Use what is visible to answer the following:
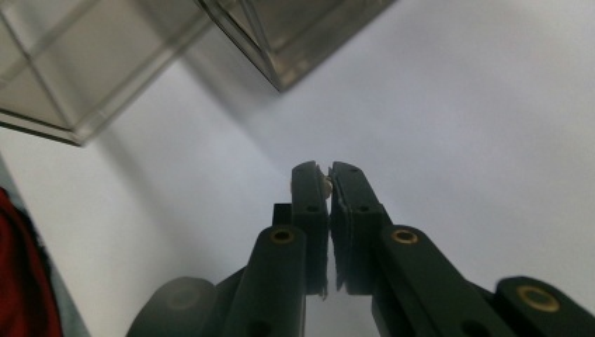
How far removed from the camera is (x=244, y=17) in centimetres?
11.6

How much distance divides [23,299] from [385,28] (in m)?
0.362

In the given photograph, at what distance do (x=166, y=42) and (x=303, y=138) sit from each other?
81 millimetres

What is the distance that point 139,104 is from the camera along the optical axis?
18.5 centimetres

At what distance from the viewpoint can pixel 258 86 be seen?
17.4 cm

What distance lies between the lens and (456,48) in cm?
15.9

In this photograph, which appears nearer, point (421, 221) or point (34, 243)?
point (421, 221)

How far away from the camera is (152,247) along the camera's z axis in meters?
0.166

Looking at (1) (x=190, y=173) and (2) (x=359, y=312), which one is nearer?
(2) (x=359, y=312)

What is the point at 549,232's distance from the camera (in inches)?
5.33

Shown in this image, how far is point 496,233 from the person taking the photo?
0.456ft

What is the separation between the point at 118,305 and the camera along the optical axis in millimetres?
163

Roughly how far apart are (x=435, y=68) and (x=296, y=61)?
0.240 ft

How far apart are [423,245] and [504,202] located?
10.2 centimetres

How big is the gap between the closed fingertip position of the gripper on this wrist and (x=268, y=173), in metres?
0.056

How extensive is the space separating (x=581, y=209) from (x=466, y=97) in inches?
2.78

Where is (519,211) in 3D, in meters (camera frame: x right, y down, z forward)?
(0.102, 0.020, 0.139)

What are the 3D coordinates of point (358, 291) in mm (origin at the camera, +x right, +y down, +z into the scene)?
(16, 31, 77)

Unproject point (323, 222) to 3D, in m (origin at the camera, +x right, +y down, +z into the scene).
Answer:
(0.007, 0.013, 0.076)

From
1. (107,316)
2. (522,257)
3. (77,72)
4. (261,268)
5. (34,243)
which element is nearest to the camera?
(261,268)

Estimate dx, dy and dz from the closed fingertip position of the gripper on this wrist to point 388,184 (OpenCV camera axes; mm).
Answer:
(36, 2, 39)

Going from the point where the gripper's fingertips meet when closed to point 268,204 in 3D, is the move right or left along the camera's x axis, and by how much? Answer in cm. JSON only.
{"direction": "left", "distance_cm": 2.4}

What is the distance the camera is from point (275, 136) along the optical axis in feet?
0.545

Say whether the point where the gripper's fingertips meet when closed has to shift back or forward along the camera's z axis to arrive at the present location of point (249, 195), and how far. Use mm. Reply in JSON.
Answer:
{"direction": "forward", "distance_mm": 50}

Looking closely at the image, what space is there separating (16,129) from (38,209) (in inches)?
4.99

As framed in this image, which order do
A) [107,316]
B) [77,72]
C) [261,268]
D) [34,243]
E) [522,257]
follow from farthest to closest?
[34,243], [107,316], [522,257], [77,72], [261,268]
